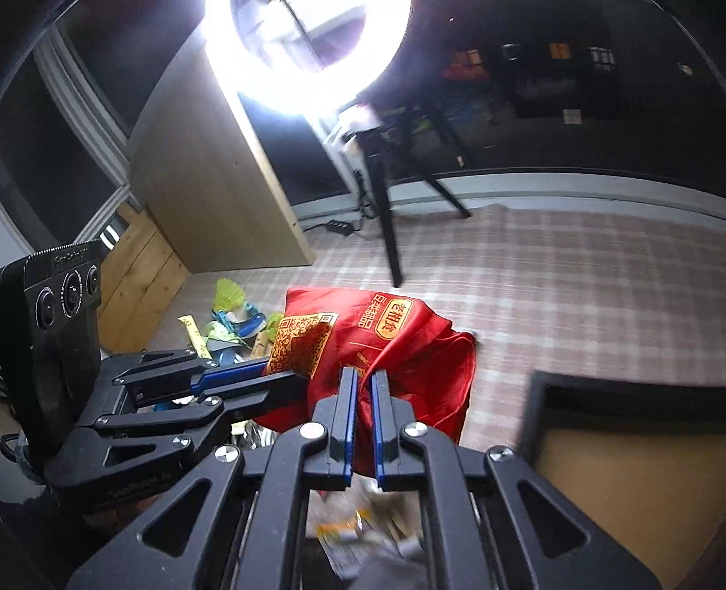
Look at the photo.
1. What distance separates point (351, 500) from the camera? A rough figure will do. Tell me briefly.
Point (351, 500) sits 213 mm from the camera.
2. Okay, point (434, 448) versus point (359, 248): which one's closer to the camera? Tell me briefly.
Looking at point (434, 448) and point (359, 248), the camera sits closer to point (434, 448).
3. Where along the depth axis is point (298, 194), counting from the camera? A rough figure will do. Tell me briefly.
Measured from the camera, point (298, 194) is 559 mm away.
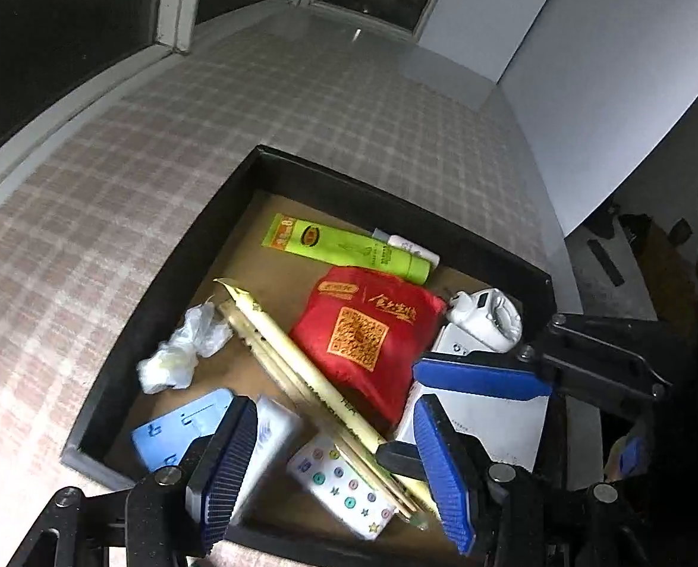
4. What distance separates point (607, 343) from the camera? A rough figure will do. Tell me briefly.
Point (607, 343) sits 128 mm from the camera.
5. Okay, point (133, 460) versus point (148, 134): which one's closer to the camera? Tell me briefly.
Looking at point (133, 460) and point (148, 134), the camera sits closer to point (133, 460).
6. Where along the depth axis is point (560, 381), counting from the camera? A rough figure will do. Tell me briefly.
Measured from the camera, point (560, 381) is 129 mm away.
